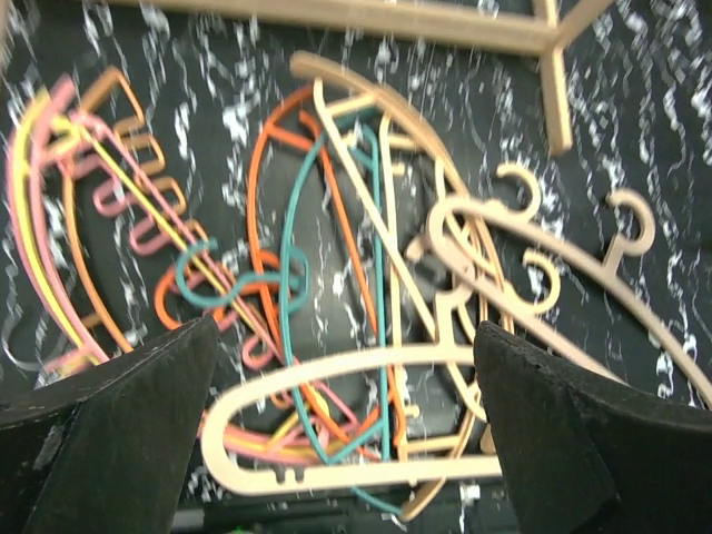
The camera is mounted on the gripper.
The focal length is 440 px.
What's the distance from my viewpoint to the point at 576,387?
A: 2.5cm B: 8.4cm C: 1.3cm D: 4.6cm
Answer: B
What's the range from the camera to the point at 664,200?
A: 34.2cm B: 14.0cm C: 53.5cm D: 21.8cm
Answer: C
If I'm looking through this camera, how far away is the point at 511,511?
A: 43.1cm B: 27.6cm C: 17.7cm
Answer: A
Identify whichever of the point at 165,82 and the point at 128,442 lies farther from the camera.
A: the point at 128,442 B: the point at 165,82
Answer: B
